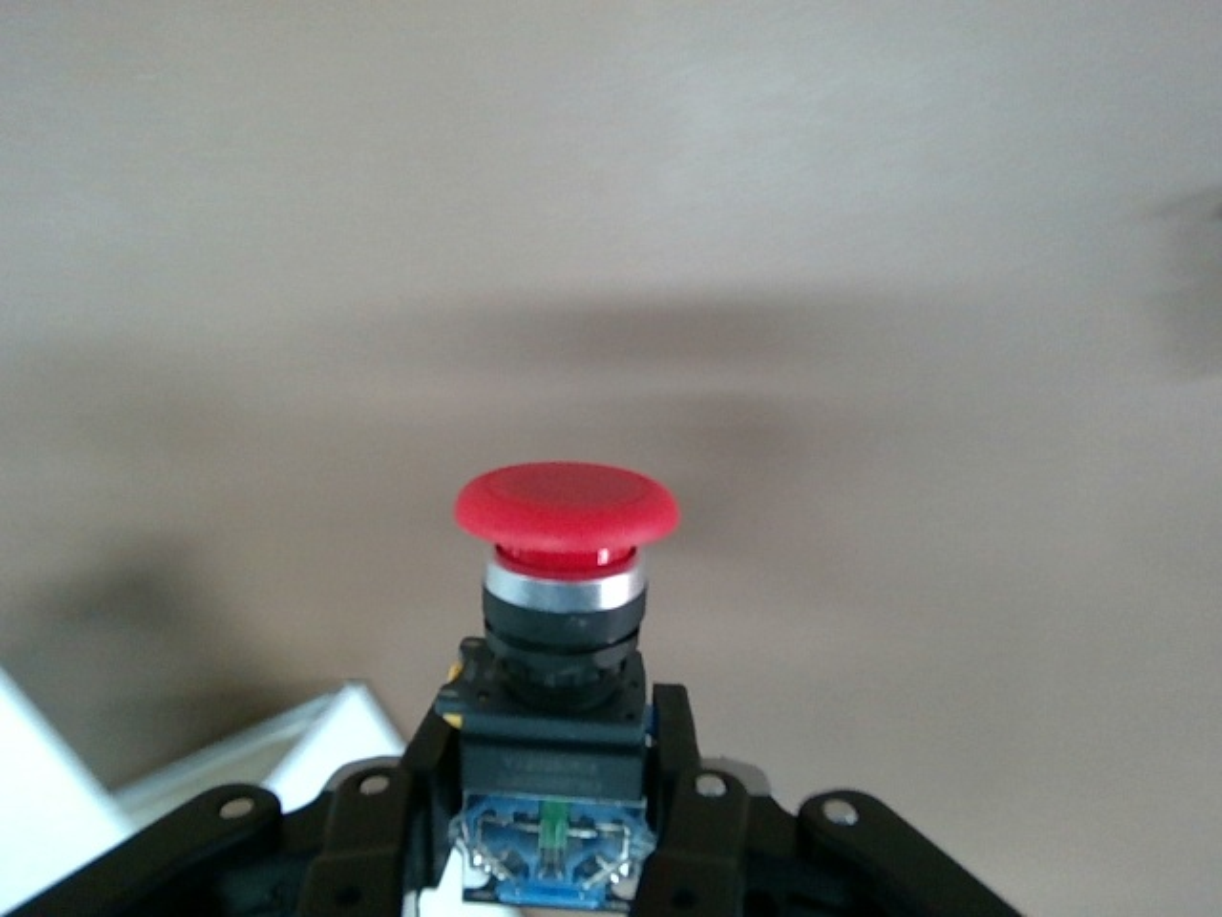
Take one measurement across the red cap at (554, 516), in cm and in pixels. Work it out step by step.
Real span: about 3.8 cm
Edge pixels: (455, 516), (678, 516)
Span in the image = 678 - 455 = 223 px
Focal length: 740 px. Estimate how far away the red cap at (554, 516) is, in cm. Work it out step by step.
Depth = focal length * real span / span in the image = 740 * 3.8 / 223 = 12.6 cm
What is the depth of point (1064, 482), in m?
0.348
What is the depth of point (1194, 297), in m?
0.316
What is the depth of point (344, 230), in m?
0.360
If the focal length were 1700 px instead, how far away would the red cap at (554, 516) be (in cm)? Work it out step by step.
Depth = focal length * real span / span in the image = 1700 * 3.8 / 223 = 29.0 cm
